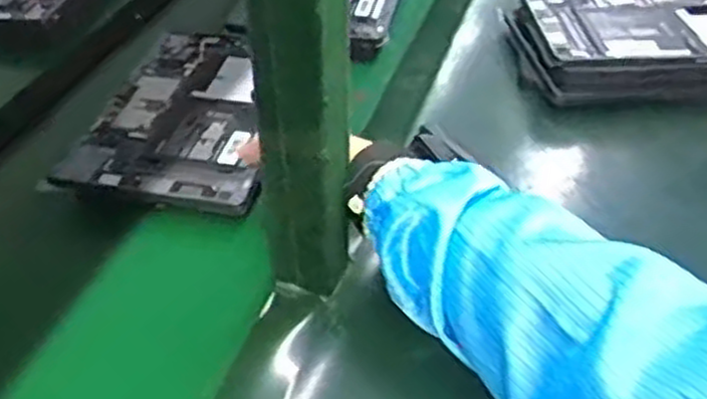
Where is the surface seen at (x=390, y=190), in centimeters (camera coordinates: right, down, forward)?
(2.1, -0.6, 47.2)

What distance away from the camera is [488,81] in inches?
29.72

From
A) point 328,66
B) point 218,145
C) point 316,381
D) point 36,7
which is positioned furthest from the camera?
point 36,7

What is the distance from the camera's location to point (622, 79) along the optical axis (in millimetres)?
694

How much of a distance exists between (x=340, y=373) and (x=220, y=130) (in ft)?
0.86

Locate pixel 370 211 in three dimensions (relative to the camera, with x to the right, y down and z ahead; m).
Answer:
(0.010, 0.007, 0.483)

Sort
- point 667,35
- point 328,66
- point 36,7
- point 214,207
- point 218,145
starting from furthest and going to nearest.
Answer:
1. point 36,7
2. point 667,35
3. point 218,145
4. point 214,207
5. point 328,66

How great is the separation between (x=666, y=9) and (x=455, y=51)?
0.20m

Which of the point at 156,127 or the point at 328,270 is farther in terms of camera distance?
the point at 156,127

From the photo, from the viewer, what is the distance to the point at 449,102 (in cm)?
72.9

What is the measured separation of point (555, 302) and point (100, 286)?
1.383 ft

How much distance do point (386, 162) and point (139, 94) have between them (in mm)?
312

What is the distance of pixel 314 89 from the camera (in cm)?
42.0

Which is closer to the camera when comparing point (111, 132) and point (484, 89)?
point (111, 132)

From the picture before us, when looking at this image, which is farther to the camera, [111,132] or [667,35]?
[667,35]

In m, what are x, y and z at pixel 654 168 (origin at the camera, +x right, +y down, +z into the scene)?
(0.248, -0.026, 0.671)

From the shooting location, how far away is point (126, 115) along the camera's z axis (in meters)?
0.67

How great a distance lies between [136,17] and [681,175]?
22.33 inches

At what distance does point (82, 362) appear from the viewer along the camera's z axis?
0.65 meters

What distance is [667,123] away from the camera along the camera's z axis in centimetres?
68.8

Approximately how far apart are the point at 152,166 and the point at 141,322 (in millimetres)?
141

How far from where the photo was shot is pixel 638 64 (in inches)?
27.55

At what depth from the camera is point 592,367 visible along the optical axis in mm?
343
